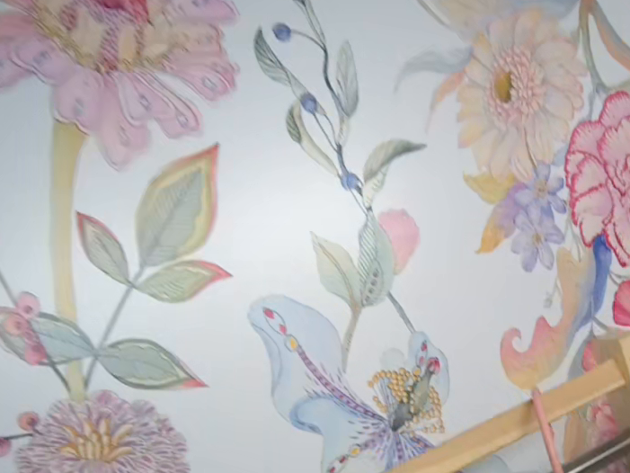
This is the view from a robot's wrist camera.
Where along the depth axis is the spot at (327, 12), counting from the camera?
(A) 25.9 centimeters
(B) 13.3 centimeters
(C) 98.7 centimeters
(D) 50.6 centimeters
(D)
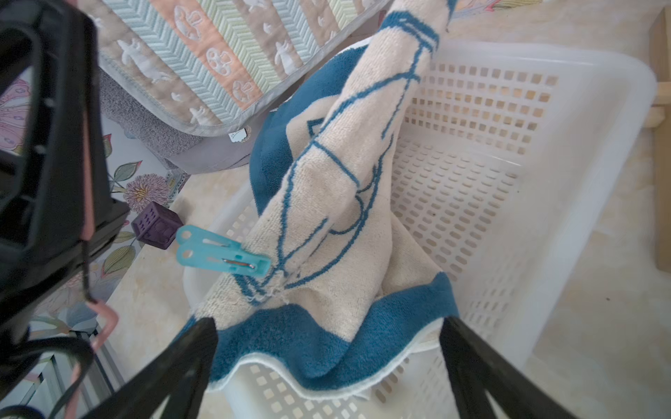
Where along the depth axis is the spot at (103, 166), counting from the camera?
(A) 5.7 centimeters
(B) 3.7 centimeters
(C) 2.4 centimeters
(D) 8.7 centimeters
(D)
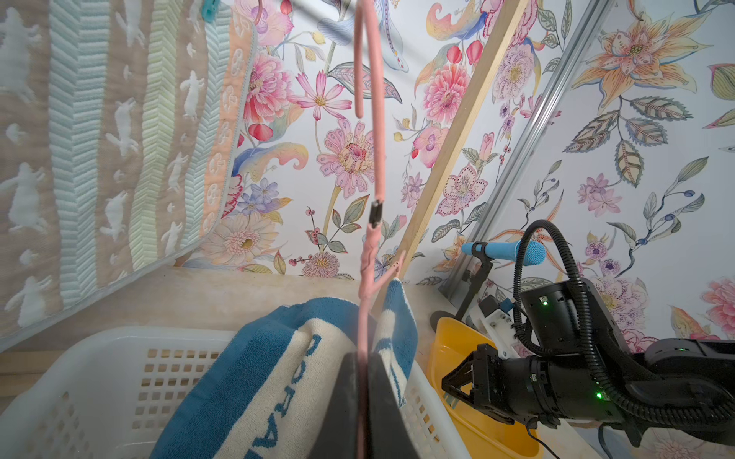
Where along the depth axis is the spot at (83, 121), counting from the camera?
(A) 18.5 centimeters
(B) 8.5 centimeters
(A)
